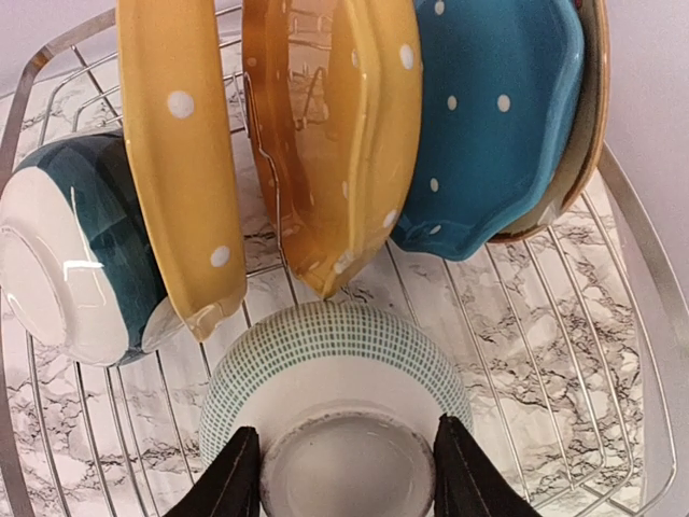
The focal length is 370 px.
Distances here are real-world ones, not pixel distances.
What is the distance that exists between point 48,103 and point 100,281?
0.359 m

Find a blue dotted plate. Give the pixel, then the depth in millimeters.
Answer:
(484, 119), 139 millimeters

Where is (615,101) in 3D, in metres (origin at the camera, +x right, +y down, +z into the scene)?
(0.273, -0.151, 0.270)

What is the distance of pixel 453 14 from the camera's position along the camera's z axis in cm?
13.5

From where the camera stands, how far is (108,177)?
0.116m

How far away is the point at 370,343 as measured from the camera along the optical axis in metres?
0.116

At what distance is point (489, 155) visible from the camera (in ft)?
0.465

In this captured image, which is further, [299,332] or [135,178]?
[299,332]

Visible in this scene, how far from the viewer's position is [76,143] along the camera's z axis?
0.386 ft

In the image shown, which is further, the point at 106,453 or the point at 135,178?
the point at 106,453

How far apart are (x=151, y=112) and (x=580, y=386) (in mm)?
277

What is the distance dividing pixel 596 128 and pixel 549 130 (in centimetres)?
1.8

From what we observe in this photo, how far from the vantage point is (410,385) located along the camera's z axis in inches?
4.33

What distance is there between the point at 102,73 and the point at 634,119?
0.543 metres

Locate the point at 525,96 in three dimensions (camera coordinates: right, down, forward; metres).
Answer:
(0.070, -0.058, 0.115)

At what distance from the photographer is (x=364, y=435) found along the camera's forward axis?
0.089 meters

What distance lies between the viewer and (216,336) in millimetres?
227

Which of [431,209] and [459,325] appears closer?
[431,209]

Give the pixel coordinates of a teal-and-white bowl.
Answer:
(75, 248)

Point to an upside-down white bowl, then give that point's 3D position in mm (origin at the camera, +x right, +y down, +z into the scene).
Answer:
(334, 366), at (0, 33, 108)
